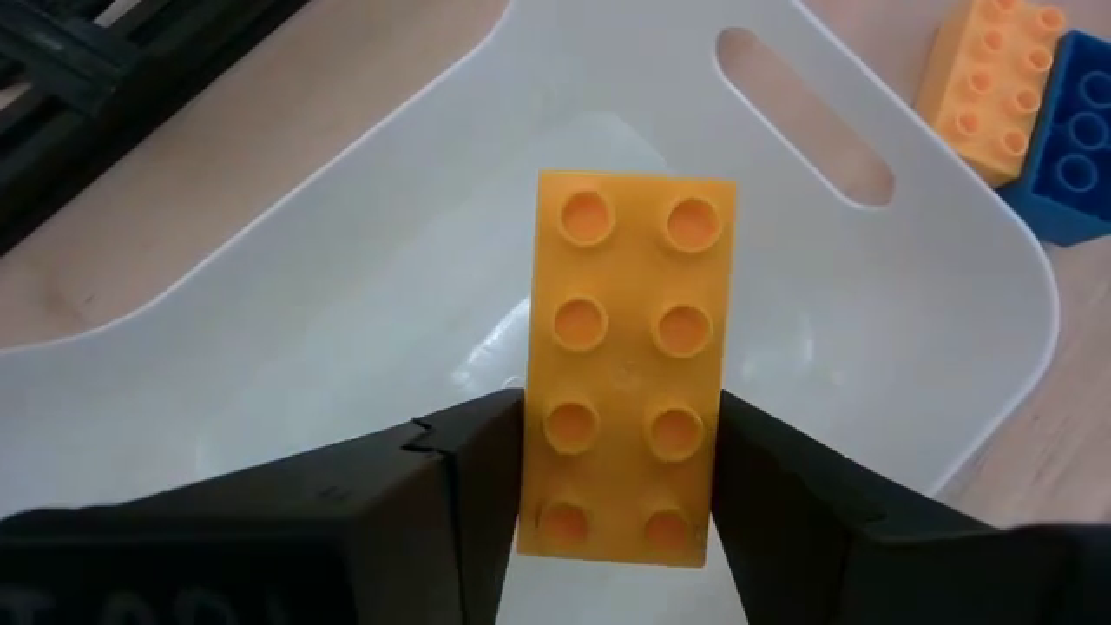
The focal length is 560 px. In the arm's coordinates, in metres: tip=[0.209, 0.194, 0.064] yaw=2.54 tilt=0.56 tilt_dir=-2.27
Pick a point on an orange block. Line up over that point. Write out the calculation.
Orange block: pixel (627, 368)
Spot straight below the gripper: (613, 416)
Offset right in the image ≈ 0.000 m
Offset up in the image ≈ 0.007 m
Image right, in the arm's axes = (cos(yaw), sin(yaw)) = (cos(2.54), sin(2.54)) = (-0.824, 0.566)
Image up, in the arm's axes = (-sin(yaw), cos(yaw)) = (-0.566, -0.824)
Move = offset right × image right + offset up × image up = 0.000 × (-0.824, 0.566) + 0.007 × (-0.566, -0.824) = (-0.004, -0.006) m
Goal = tip + move = (0.209, 0.194) + (-0.004, -0.006) = (0.205, 0.188) m
Length of the move = √((-0.004)² + (-0.006)²) = 0.007 m
Lined up before moving (within 0.02 m)? 0.007 < 0.02, so yes
